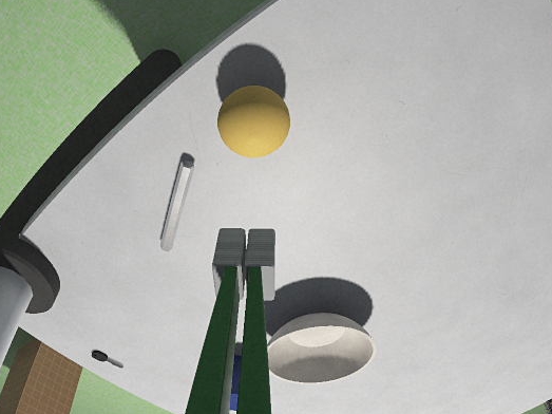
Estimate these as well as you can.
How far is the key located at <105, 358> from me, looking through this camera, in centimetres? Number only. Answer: 38.5
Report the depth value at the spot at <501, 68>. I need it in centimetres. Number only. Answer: 20.2
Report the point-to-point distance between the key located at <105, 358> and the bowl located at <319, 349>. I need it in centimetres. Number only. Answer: 24.5
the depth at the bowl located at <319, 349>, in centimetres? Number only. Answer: 36.6
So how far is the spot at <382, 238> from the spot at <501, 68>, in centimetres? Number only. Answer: 15.3
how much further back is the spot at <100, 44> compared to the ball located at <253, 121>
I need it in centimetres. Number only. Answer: 57.8
